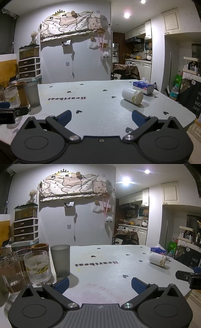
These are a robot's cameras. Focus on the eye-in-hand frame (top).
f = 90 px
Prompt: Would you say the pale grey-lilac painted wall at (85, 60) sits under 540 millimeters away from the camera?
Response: No.

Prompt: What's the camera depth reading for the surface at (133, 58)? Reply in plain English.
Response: Roughly 2952 millimeters from the viewpoint.

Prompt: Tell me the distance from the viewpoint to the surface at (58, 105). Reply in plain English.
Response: Close to 402 millimeters.

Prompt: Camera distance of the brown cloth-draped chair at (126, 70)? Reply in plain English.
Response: That's 1419 millimeters.

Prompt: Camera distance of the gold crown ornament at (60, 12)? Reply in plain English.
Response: The depth is 998 millimeters.

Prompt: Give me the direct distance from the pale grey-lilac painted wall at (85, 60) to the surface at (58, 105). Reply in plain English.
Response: Straight line: 1040 millimeters.

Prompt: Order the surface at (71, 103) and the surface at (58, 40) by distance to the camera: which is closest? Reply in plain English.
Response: The surface at (71, 103) is nearer.

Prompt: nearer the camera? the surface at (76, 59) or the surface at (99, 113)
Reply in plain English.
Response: The surface at (99, 113) sits closer.

